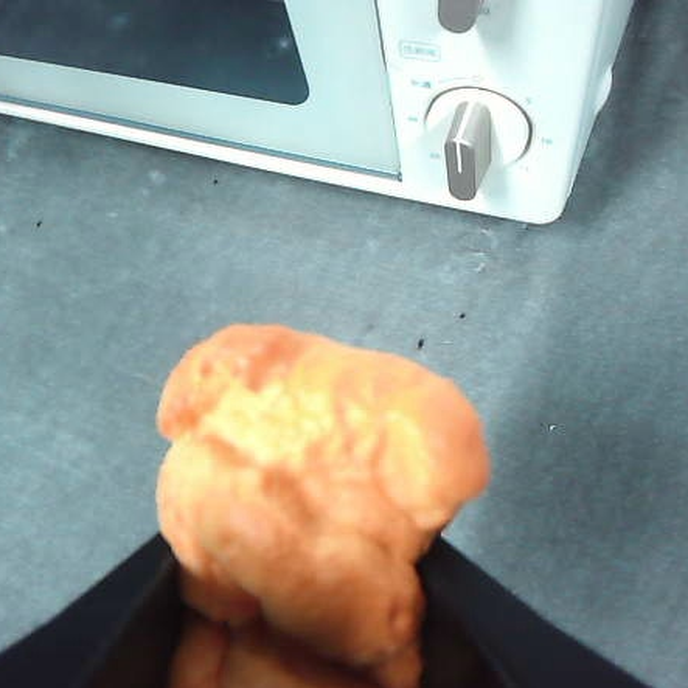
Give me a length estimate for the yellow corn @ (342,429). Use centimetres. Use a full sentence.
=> I can't spot any yellow corn.
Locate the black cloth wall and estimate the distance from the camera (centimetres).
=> I don't see a black cloth wall.
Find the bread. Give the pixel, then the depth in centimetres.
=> (317,482), 10.3cm
